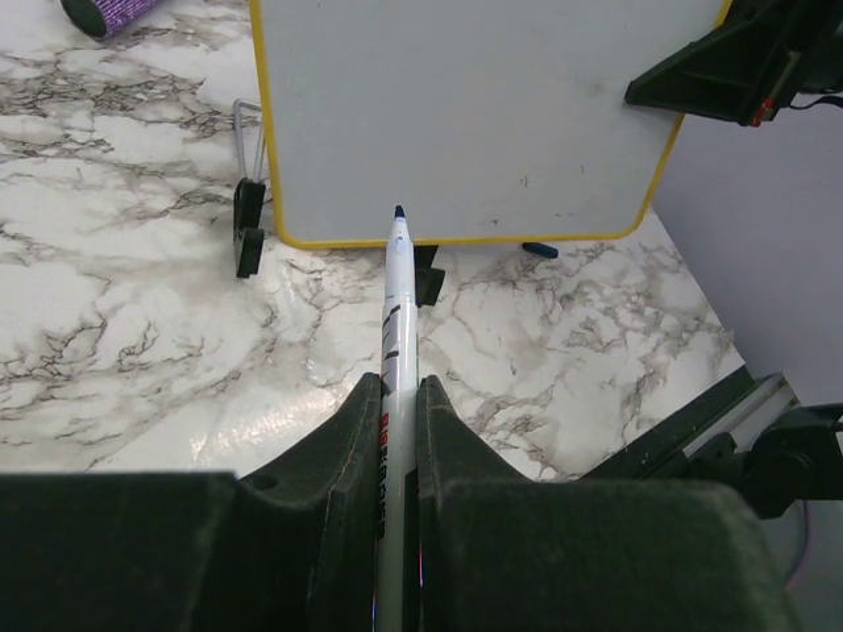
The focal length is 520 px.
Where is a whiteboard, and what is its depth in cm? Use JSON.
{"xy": [478, 115], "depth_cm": 35.1}
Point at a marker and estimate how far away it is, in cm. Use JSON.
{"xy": [397, 589], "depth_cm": 9.8}
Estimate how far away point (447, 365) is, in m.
0.425
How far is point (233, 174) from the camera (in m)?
0.394
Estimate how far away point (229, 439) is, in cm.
31.2
